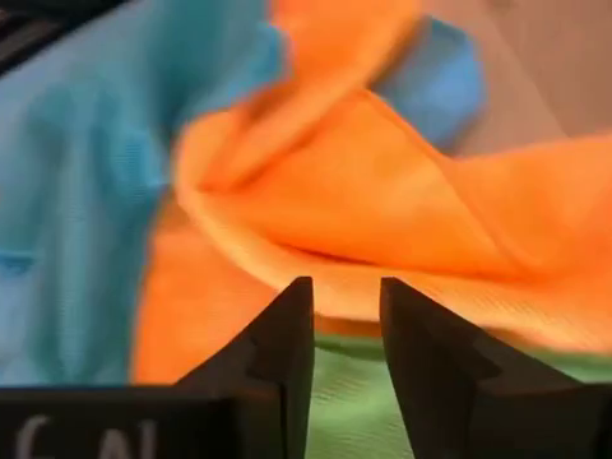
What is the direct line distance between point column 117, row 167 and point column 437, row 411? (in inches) 7.4 in
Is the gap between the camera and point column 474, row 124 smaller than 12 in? yes
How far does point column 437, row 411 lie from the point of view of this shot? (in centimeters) 7.1 cm
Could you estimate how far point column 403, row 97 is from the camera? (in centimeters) 19.8 cm
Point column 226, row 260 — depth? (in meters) 0.195 m
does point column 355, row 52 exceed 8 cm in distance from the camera yes
